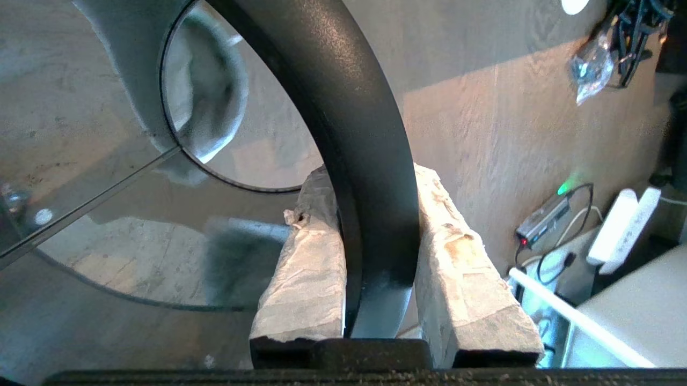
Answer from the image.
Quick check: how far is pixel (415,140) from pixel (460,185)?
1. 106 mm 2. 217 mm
2.
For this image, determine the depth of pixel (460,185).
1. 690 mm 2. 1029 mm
2.
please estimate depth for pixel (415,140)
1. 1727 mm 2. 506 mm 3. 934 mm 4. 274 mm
3.
